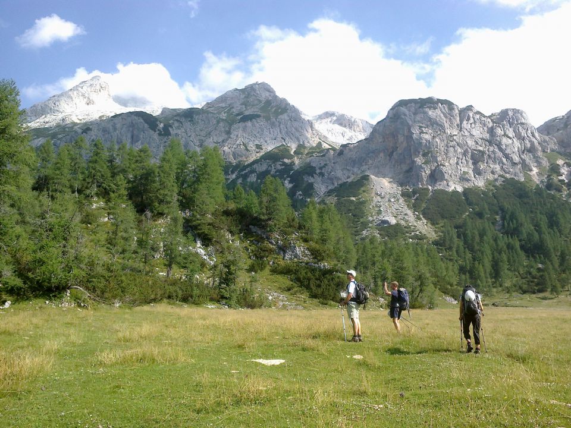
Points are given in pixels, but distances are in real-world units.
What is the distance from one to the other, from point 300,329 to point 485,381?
8.83m

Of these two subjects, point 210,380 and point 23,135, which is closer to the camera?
point 210,380

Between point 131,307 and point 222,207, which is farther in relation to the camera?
point 222,207

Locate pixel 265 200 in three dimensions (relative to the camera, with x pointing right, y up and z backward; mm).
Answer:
(-4055, 2844, -65750)

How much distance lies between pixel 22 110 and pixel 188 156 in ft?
147

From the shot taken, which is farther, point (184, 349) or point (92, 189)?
point (92, 189)

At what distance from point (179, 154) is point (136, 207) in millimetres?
15380

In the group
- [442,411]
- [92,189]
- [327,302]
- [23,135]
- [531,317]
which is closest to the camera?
[442,411]

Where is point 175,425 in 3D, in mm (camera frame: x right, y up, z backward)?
(-1726, -3335, -5082)

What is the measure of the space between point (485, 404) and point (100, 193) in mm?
62914

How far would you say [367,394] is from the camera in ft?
20.9

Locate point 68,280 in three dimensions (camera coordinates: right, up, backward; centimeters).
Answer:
(-1443, -445, -2150)

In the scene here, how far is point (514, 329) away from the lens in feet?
59.7

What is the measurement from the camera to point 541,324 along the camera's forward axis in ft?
76.4

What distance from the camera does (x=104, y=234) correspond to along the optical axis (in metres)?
35.3

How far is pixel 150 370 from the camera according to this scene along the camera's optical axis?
7949 millimetres

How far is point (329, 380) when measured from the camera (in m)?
7.41

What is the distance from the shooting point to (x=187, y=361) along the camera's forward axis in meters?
8.87

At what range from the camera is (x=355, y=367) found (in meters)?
8.58

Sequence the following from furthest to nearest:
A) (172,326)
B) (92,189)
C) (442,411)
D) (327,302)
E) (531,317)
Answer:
1. (92,189)
2. (327,302)
3. (531,317)
4. (172,326)
5. (442,411)

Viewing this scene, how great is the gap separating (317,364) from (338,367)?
64 cm

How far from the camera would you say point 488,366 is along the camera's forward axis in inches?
333

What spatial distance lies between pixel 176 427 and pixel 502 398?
563cm
